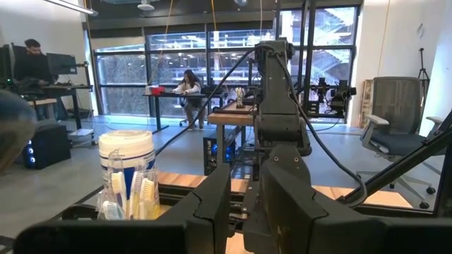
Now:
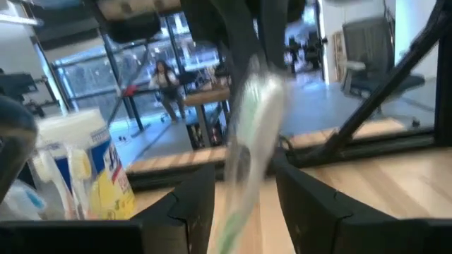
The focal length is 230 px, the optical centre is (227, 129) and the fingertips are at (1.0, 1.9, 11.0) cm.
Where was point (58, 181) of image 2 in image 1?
[123, 194]
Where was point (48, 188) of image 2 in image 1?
[115, 199]
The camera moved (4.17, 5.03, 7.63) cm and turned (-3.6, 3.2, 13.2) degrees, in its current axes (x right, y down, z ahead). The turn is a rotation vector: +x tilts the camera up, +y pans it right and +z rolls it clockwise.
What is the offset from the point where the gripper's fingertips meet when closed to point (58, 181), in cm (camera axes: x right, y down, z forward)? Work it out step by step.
In image 1: (123, 194)
Lens distortion: small
Without the rotation = (123, 194) rotated by (3.6, -3.2, -13.2) degrees = (126, 204)
Disparity in x = 126 - 58 = 68 px
Pixels from centre = 126 - 227 = -101 px
Depth = (focal length · move right - pixels from centre · move ahead) / disparity = (230 · 4.17 - (-101) · 7.63) / 68 = (959.1 - (-770.63)) / 68 = 1729.73 / 68 = 25.4 cm
Right of the camera ≈ -19.0 cm
Down from the camera ≈ 5.9 cm
From the fingertips = (right, down, depth) - fingertips = (-19.0, 5.9, 25.4) - (1.0, 1.9, 11.0) = (-20.0, 4.0, 14.4) cm
Is that point where the fingertips would close? no
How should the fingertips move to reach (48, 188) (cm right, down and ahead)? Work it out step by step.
In image 1: (115, 199)
Lens distortion: small
Without the rotation = (115, 199) rotated by (3.6, -3.2, -13.2) degrees = (119, 210)
Disparity in x = 119 - 48 = 71 px
Pixels from centre = 119 - 227 = -108 px
Depth = (focal length · move right - pixels from centre · move ahead) / disparity = (230 · 4.17 - (-108) · 7.63) / 71 = (959.1 - (-824.04)) / 71 = 1783.14 / 71 = 25.1 cm
Right of the camera ≈ -19.9 cm
Down from the camera ≈ 6.6 cm
From the fingertips = (right, down, depth) - fingertips = (-19.9, 6.6, 25.1) - (1.0, 1.9, 11.0) = (-20.9, 4.7, 14.1) cm
Is that point where the fingertips would close? no
